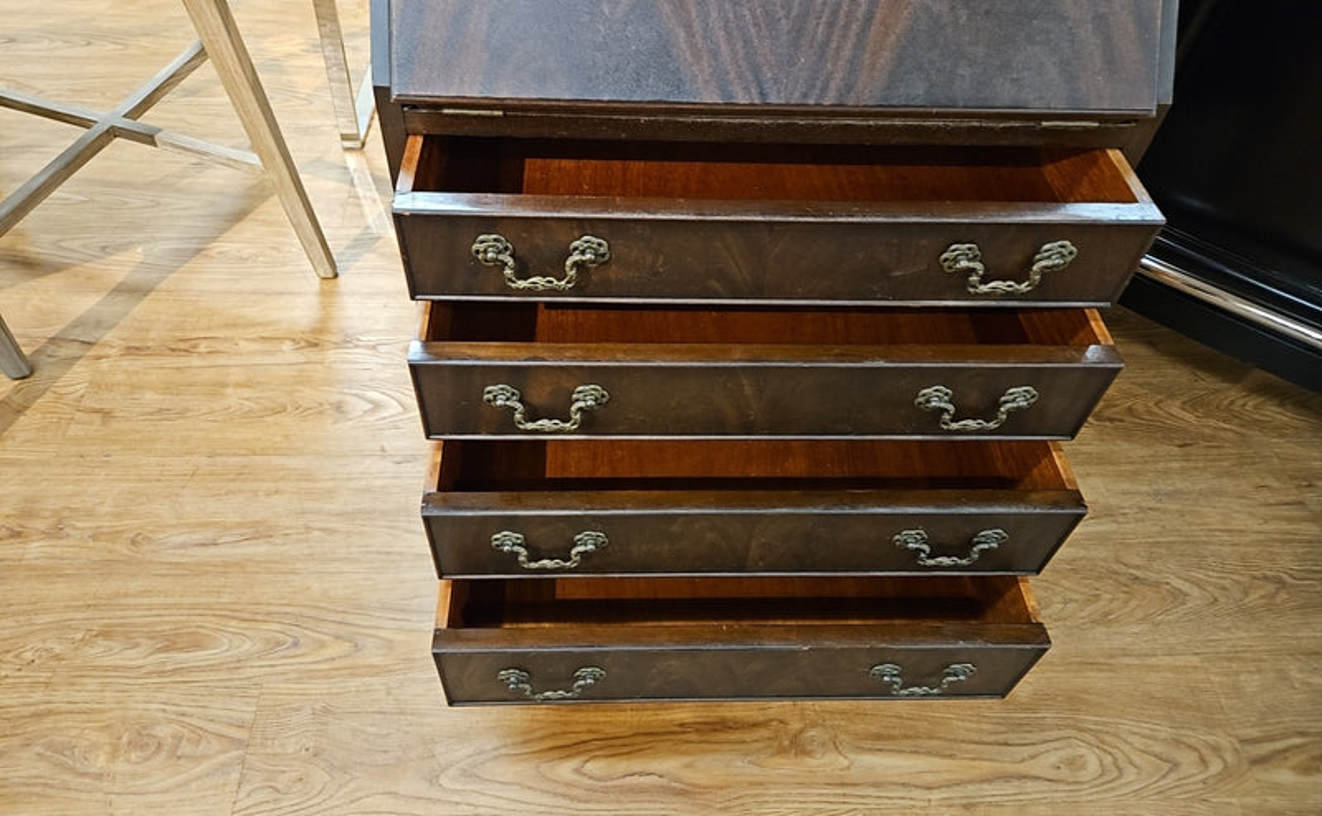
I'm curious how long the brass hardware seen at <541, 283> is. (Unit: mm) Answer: 125 millimetres.
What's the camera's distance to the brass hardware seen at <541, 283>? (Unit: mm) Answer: 1210 millimetres.
